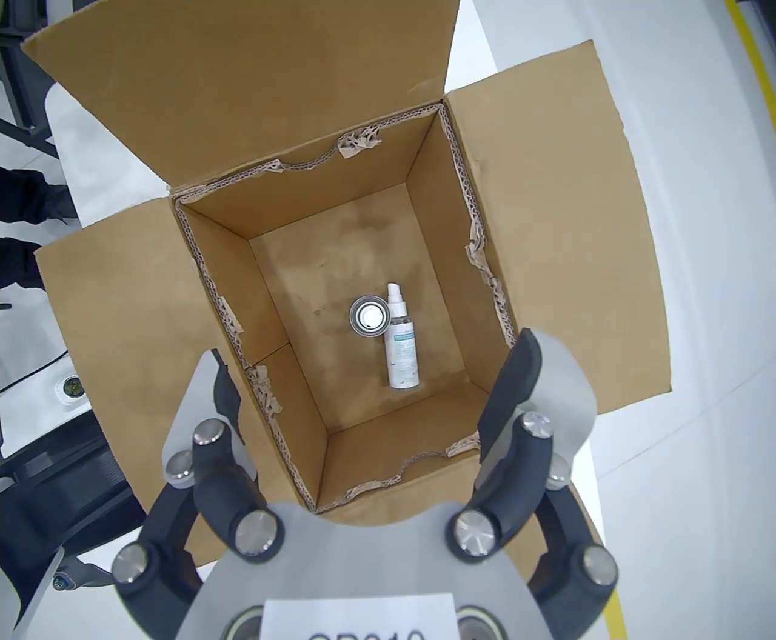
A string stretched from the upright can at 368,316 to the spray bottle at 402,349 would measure 5.8 cm.
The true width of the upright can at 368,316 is 4.9 cm.
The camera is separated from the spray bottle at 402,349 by 36.3 cm.
